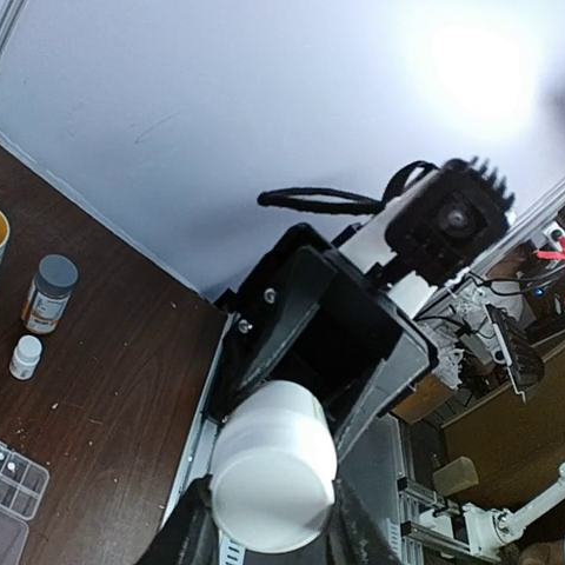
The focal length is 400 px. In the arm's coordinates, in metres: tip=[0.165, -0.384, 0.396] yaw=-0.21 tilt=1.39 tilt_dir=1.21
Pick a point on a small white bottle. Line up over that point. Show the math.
Small white bottle: at (26, 356)
Going straight down, the gripper lands at: (270, 499)
Error right in the image: about -0.097 m
Error up in the image: about 0.225 m
Image right, in the arm's axes = (cos(yaw), sin(yaw)) = (cos(-0.21), sin(-0.21)) = (0.978, -0.208)
Image up, in the arm's axes = (-sin(yaw), cos(yaw)) = (0.208, 0.978)
Move = error right * image right + error up * image up = -0.097 * (0.978, -0.208) + 0.225 * (0.208, 0.978) = (-0.048, 0.240) m
New position = tip + move = (0.165, -0.384) + (-0.048, 0.240) = (0.117, -0.144) m
Length of the move = sqrt((-0.048)^2 + 0.240^2) = 0.245 m
Lined up to begin with (within 0.02 m)? 0.245 >= 0.02, so no
